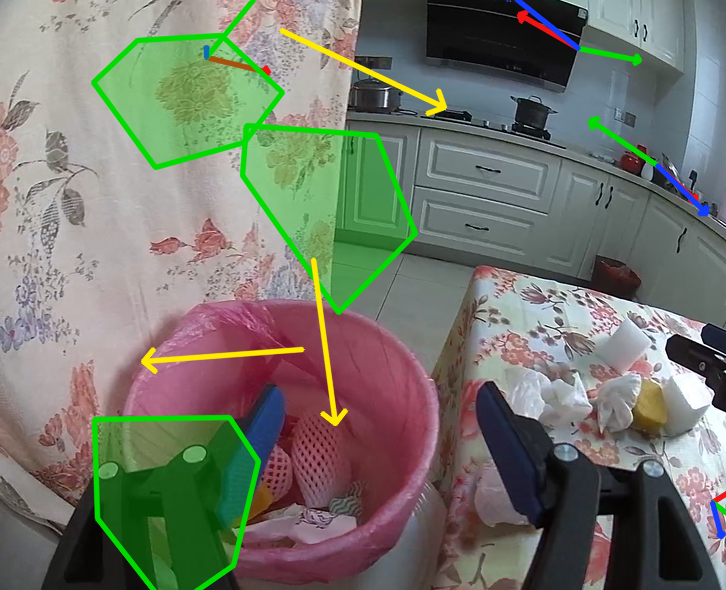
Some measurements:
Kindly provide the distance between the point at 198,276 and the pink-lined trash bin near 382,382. About 8.6 inches.
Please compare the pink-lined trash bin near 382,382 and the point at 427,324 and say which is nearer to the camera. The pink-lined trash bin near 382,382.
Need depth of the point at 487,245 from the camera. About 66.9 inches.
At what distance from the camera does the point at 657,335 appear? About 15.5 inches.
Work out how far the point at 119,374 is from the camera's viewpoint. About 8.9 inches.
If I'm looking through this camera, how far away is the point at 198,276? About 12.5 inches.
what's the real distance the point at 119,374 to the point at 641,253 About 81.0 inches.
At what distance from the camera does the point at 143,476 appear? About 2.6 inches.
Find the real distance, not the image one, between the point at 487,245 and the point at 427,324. About 25.5 inches.
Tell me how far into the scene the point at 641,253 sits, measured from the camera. About 51.3 inches.
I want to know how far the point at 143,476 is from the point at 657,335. About 25.9 inches.
